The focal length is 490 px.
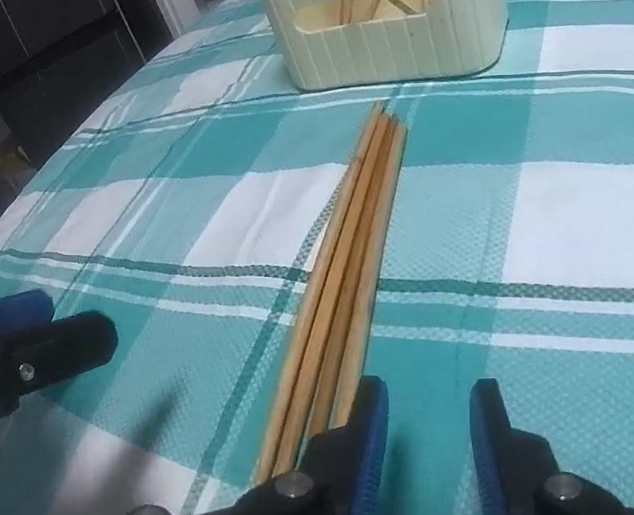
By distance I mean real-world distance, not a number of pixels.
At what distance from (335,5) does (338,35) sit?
0.022 meters

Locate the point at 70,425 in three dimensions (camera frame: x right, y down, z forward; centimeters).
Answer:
(-12.7, 8.0, 21.3)

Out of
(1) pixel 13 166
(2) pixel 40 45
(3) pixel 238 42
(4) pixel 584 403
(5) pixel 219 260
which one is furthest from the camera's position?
(1) pixel 13 166

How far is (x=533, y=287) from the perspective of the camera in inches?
6.72

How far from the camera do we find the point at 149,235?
0.297 meters

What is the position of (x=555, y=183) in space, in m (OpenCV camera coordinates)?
(0.107, -0.035, 0.203)

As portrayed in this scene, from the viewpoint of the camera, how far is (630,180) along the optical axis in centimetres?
18.6

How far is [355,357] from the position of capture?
0.582ft

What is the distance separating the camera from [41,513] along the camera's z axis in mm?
182

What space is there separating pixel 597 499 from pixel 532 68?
0.941 feet

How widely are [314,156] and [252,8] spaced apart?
0.459 metres

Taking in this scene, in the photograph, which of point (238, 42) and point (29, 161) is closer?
point (238, 42)

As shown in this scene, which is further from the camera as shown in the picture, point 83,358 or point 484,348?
point 484,348

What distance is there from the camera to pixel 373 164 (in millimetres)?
252

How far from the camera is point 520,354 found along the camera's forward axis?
0.155 meters

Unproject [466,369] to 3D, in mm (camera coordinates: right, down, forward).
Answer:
(50, 39, 160)

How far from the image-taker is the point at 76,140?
50.4cm

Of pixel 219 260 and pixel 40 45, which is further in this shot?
pixel 40 45

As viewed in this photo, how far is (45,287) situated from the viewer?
31.4 centimetres

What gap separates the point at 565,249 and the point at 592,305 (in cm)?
3.0

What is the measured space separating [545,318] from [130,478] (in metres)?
0.177

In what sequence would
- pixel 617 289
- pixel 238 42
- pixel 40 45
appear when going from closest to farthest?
1. pixel 617 289
2. pixel 238 42
3. pixel 40 45

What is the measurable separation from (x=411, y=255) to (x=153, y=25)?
92.2cm
